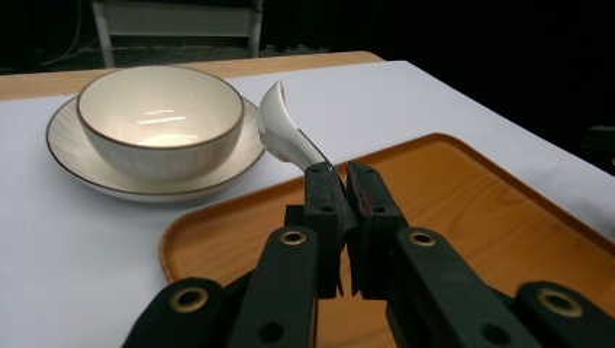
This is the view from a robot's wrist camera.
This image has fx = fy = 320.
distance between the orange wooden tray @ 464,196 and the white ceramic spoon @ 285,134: 26 cm
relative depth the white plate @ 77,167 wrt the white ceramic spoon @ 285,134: 8 cm
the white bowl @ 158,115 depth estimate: 28 cm
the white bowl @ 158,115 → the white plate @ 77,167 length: 7 cm
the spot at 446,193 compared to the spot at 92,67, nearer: the spot at 446,193
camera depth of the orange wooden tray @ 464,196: 34 cm
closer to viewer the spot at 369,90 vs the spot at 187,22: the spot at 369,90
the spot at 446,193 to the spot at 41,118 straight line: 41 cm
